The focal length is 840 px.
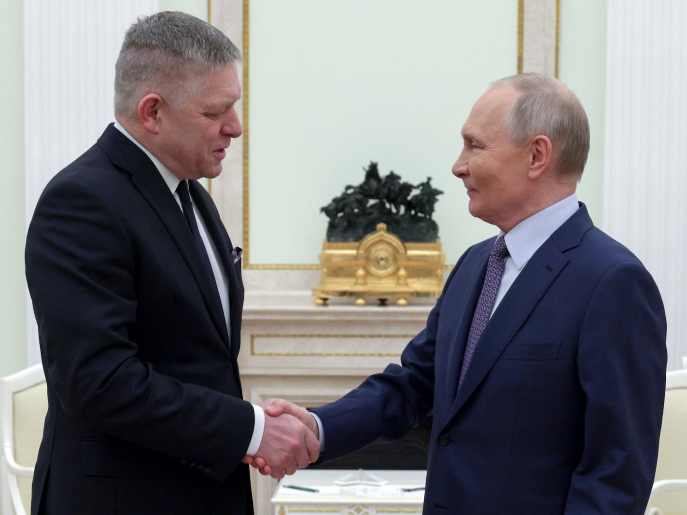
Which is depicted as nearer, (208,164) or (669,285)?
(208,164)

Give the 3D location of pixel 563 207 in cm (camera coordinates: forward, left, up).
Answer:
(182, -47, 11)

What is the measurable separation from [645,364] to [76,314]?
1.10 m

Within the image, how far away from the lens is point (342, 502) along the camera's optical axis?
3.84 meters

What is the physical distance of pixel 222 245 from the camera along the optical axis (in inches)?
80.5

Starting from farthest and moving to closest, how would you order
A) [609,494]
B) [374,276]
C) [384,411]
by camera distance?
[374,276] > [384,411] > [609,494]

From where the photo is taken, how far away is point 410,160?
488 cm

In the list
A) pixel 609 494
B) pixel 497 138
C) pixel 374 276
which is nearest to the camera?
pixel 609 494

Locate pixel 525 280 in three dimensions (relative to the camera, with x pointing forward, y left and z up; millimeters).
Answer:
(1744, -377, -47)

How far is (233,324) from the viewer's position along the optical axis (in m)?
1.98

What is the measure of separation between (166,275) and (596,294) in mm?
878

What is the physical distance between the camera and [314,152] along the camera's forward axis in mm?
4872

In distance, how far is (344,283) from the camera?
4559mm

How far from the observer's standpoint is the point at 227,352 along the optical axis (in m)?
1.92

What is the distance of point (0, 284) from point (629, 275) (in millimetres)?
4056

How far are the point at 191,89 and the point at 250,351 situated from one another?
2.89 metres

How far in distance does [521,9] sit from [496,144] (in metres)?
3.26

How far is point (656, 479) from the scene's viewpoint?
3.54 metres

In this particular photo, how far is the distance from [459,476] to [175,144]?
0.97 meters

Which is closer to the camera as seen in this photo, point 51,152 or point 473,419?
point 473,419

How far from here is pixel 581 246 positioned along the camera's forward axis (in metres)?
1.73

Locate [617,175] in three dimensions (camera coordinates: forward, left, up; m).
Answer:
(4.75, -1.54, 0.46)

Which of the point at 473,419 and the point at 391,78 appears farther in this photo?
the point at 391,78
